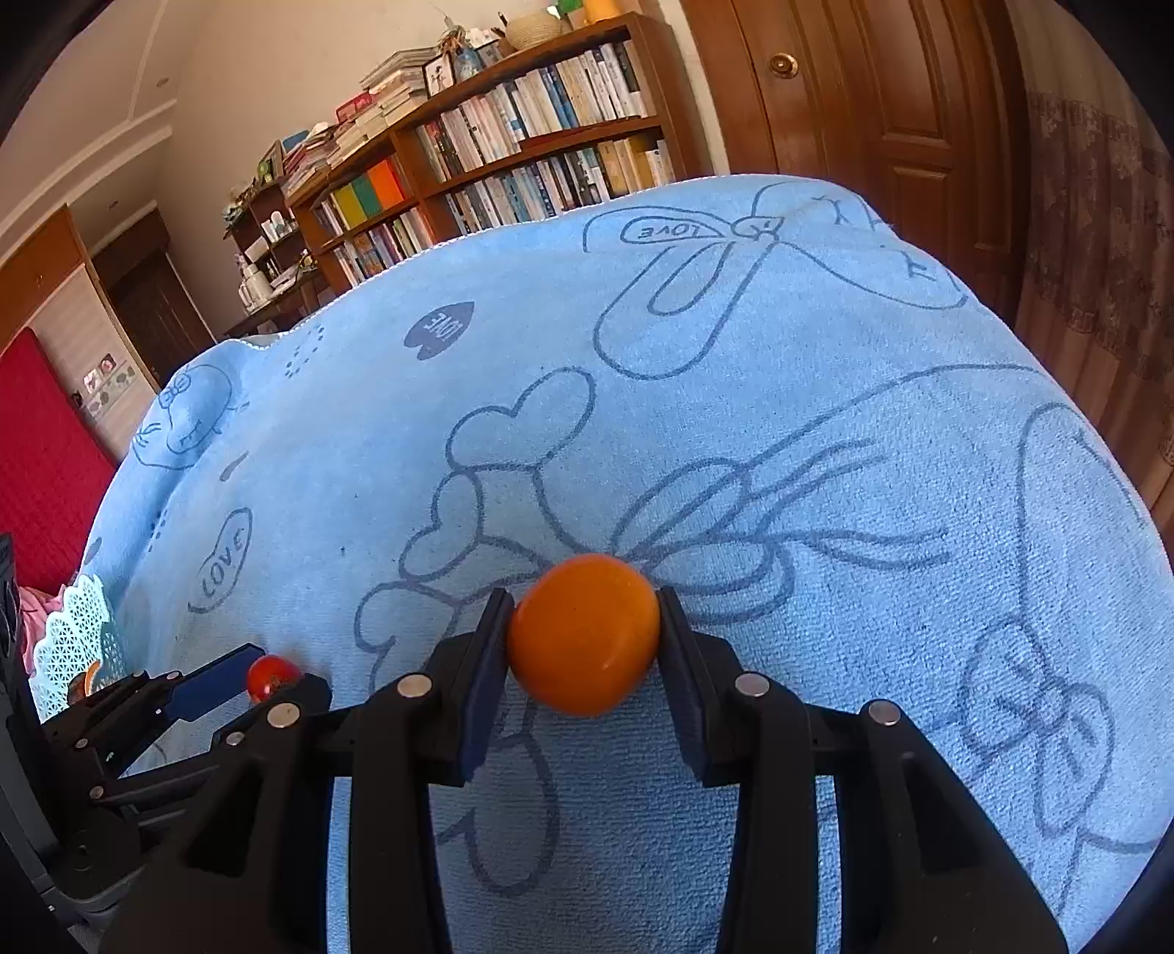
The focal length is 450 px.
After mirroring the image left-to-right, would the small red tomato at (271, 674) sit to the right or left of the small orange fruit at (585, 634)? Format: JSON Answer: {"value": "right"}
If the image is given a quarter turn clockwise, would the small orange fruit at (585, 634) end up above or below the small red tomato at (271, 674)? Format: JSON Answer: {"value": "below"}
